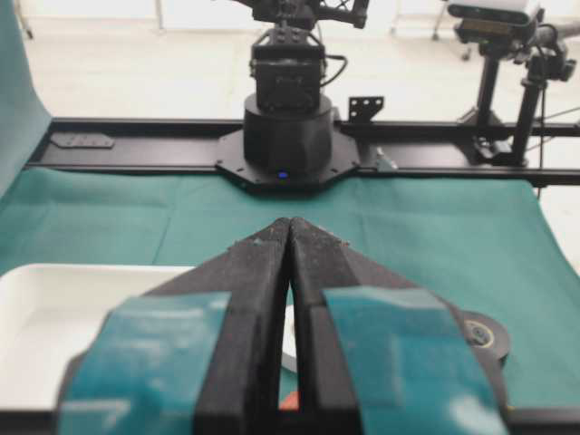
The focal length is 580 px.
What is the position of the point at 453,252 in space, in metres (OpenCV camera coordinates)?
(0.040, 0.009, 0.133)

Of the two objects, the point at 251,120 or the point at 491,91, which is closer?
the point at 251,120

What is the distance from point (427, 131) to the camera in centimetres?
93.6

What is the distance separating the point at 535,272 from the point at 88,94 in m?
2.849

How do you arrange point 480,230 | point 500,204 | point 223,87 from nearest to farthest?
point 480,230 < point 500,204 < point 223,87

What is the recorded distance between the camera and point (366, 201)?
761 mm

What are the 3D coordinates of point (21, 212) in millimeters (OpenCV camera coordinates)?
(-329, -1, 728)

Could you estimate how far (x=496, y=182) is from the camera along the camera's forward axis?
31.96 inches

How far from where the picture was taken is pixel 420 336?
0.201ft

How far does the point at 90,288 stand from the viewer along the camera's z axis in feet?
0.345

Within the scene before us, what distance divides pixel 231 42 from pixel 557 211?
355.1cm

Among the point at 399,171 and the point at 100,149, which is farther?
the point at 100,149

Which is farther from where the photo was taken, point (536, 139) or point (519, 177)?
point (536, 139)

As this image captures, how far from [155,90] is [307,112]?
2539 millimetres

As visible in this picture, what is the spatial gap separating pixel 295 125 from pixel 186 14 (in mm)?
3720

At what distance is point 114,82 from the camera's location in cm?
325.2

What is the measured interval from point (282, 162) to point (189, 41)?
3.509m

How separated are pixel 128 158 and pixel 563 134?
69.0 cm

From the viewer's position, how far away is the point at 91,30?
424.0 cm

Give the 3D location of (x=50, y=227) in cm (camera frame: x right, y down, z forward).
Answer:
(-28.1, 1.8, 69.9)

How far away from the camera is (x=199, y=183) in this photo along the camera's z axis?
799 millimetres

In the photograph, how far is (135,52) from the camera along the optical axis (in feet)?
12.393

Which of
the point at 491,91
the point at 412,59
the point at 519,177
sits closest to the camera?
the point at 519,177
